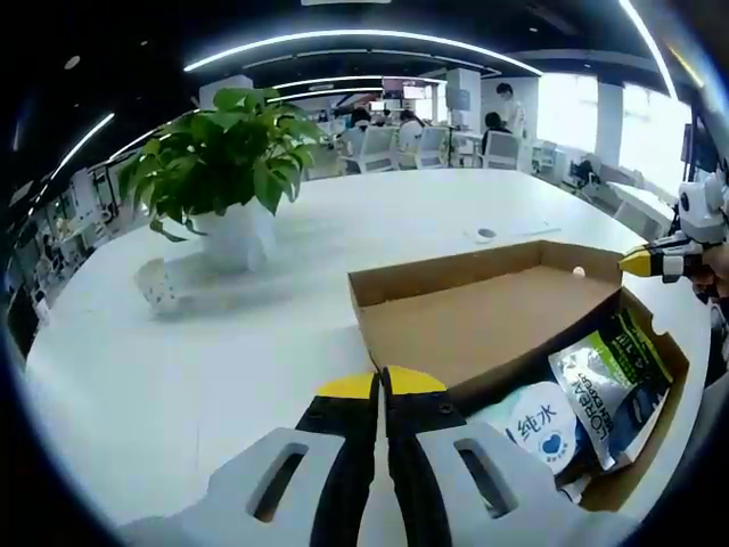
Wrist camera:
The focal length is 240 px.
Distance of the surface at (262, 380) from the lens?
approximately 21.9 cm
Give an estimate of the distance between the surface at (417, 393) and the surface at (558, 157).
approximately 502.9 cm
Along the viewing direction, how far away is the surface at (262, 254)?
approximately 39.8 cm
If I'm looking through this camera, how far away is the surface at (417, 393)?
approximately 8.7 cm
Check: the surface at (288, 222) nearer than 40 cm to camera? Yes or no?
no
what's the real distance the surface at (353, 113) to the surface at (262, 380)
approximately 281.4 cm
